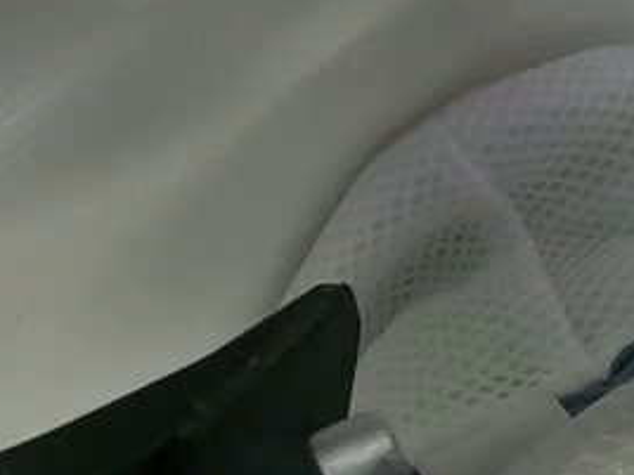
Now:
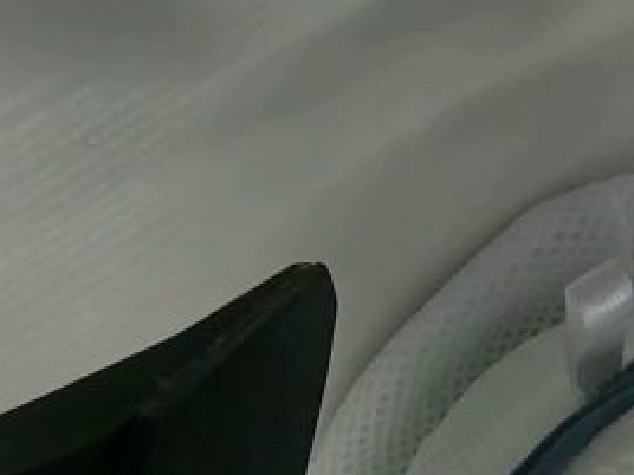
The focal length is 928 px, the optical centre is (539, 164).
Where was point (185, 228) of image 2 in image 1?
[94, 162]
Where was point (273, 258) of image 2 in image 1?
[201, 178]
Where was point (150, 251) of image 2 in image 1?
[57, 193]
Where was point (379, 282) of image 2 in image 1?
[323, 183]
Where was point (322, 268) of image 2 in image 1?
on the gripper
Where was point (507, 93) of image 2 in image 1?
out of view
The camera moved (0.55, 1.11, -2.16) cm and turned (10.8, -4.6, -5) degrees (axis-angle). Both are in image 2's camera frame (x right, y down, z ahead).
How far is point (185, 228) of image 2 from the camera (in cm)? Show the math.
Match in image 1: (94, 162)
Lens distortion: small
Without the rotation = (94, 162) rotated by (-10.8, 4.6, 5) degrees = (172, 301)
Parallax in y = 301 − 228 = 73 px
Pixels from centre = 301 − 164 = 137 px
Depth = (focal length × move down − pixels from centre × move ahead) ÷ parallax = (928 × 1.11 − 137 × (-2.16)) ÷ 73 = (1030.08 − (-295.92)) ÷ 73 = 1326 ÷ 73 = 18.2 cm
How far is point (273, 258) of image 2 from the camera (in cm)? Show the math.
Match in image 1: (201, 178)
Lens distortion: small
Without the rotation = (201, 178) rotated by (-10.8, 4.6, 5) degrees = (271, 326)
Parallax in y = 326 − 258 = 68 px
Pixels from centre = 326 − 164 = 162 px
Depth = (focal length × move down − pixels from centre × move ahead) ÷ parallax = (928 × 1.11 − 162 × (-2.16)) ÷ 68 = (1030.08 − (-349.92)) ÷ 68 = 1380 ÷ 68 = 20.3 cm
